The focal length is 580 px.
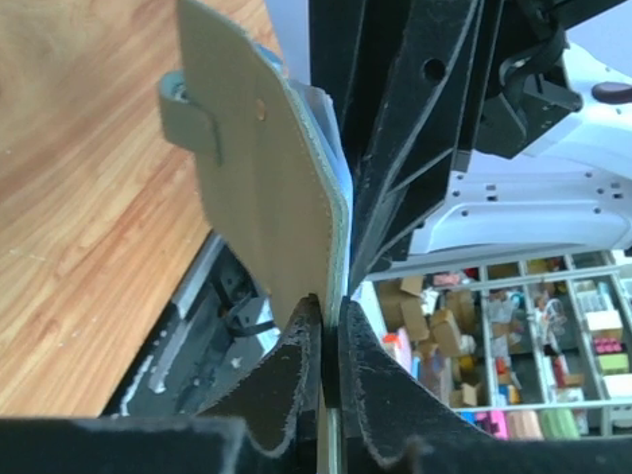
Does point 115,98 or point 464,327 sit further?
point 464,327

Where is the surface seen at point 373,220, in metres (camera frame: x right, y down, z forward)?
(0.020, -0.006, 0.196)

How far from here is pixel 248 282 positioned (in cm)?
49.1

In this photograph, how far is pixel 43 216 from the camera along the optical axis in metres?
0.301

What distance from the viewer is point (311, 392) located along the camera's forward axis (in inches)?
3.56

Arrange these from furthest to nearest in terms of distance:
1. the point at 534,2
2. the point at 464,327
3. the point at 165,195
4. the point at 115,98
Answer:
the point at 464,327
the point at 165,195
the point at 115,98
the point at 534,2

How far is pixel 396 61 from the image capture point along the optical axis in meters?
0.196

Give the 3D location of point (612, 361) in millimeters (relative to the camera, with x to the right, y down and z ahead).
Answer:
(2342, 985, 4487)

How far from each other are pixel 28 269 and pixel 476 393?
4.711 metres

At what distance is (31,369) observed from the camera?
0.278 meters

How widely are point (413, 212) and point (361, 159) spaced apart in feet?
0.129

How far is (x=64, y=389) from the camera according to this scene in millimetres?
296

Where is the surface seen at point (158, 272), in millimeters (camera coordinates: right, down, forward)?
(-104, 24, 390)

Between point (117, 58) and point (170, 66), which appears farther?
point (170, 66)

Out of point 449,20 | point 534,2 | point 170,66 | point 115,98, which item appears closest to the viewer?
point 449,20

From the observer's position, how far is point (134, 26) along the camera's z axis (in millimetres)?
406

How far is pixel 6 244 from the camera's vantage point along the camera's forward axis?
0.276 m

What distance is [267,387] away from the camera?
0.089 meters

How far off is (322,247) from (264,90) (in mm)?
46

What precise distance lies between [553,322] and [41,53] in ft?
16.817

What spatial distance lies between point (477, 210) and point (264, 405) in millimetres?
410

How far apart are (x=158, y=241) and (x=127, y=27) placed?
0.147 m
